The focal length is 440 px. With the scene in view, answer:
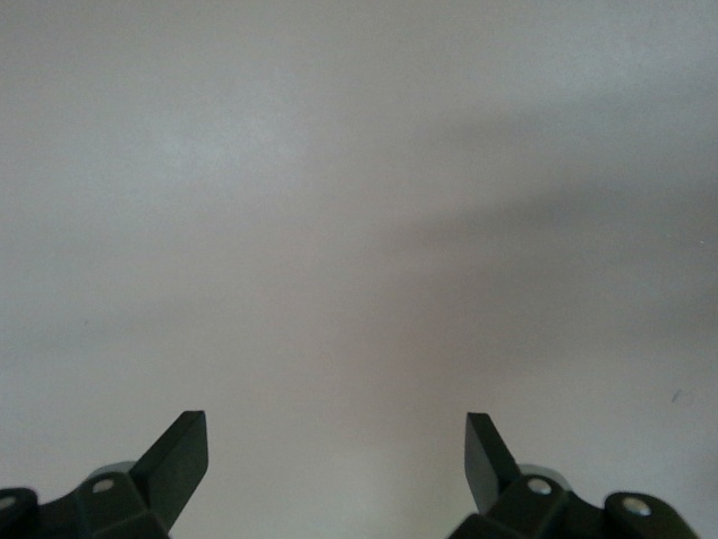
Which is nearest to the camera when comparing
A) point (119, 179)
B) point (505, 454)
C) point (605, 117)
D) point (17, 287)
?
point (505, 454)

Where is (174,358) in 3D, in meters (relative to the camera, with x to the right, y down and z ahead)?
(-0.234, 0.113, 0.557)

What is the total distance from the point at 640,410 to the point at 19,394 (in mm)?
817

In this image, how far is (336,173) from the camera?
1.590ft

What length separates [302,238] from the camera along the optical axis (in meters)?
0.507

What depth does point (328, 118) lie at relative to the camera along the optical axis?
0.468m

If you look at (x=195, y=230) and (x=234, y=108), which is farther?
(x=195, y=230)

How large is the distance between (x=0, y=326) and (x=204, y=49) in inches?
16.85

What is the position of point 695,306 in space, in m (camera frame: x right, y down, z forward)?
(0.406, 0.044, 0.519)

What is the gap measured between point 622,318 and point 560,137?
0.234 m

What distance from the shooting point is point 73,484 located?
621 millimetres

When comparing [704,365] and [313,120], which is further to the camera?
[704,365]

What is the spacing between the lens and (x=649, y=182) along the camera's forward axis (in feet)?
1.572

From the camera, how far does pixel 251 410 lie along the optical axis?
57.7cm

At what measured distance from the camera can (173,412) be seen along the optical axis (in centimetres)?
58.2

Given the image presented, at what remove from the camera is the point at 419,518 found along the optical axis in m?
0.623

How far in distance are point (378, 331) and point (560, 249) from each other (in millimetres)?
233

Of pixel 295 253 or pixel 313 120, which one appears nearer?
pixel 313 120

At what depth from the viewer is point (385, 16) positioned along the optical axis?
1.439 feet

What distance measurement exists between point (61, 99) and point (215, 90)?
0.167 meters

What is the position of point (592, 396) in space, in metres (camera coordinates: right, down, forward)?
(0.302, 0.165, 0.558)

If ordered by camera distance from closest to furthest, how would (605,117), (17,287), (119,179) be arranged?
1. (605,117)
2. (119,179)
3. (17,287)

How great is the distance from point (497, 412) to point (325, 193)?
0.358 meters
